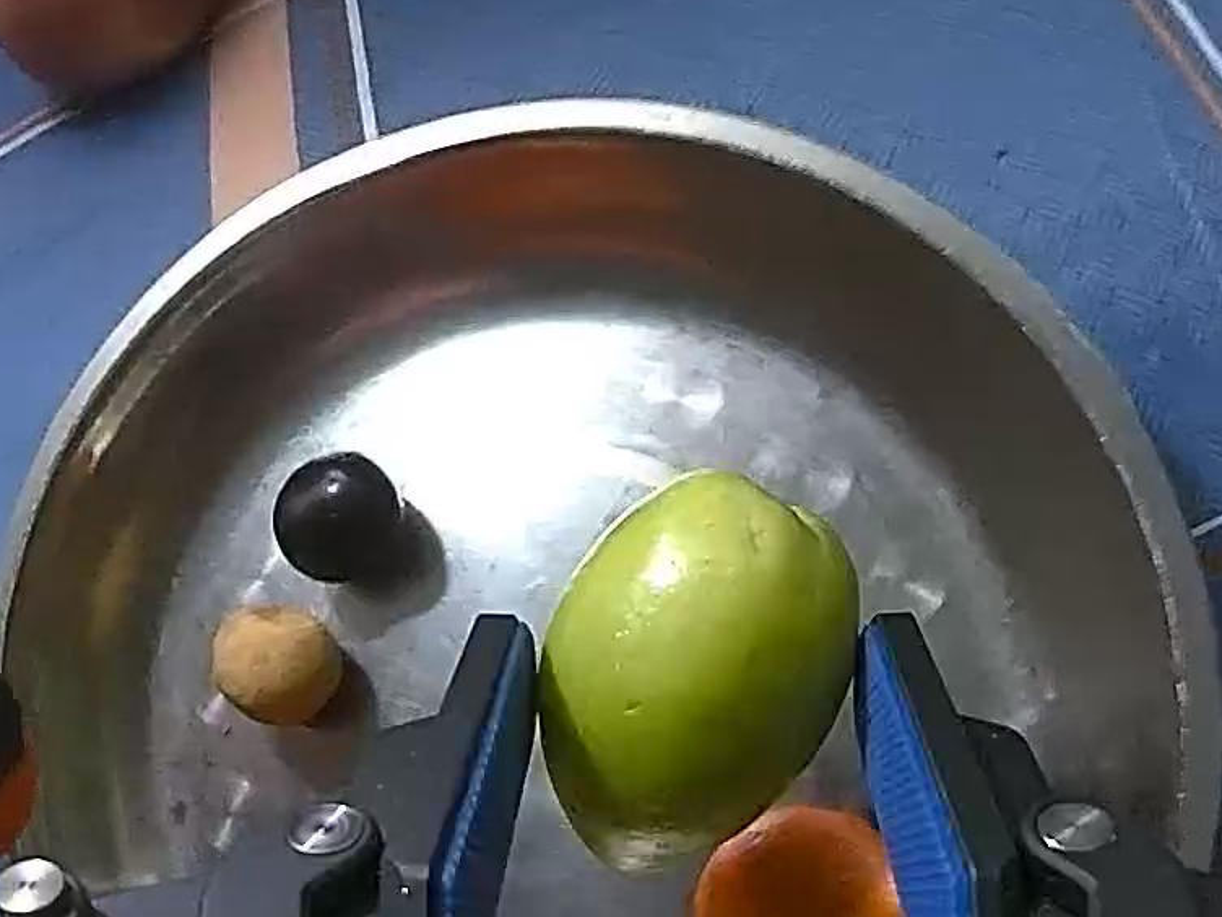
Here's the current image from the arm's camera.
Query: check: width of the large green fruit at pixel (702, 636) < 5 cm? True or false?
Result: true
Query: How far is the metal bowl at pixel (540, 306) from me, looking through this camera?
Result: 20.4 cm
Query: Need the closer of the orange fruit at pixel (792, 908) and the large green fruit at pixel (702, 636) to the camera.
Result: the large green fruit
